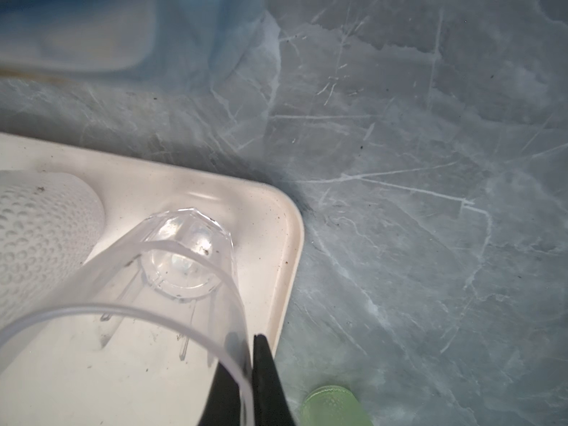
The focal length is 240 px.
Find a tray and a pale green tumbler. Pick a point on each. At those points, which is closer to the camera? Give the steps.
Tray: pixel (140, 188), depth ≈ 16.0 cm
Pale green tumbler: pixel (332, 411), depth ≈ 19.4 cm
Depths: 16.0 < 19.4
Closer: tray
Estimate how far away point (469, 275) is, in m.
0.189
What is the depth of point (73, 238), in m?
0.128
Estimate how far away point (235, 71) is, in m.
0.145
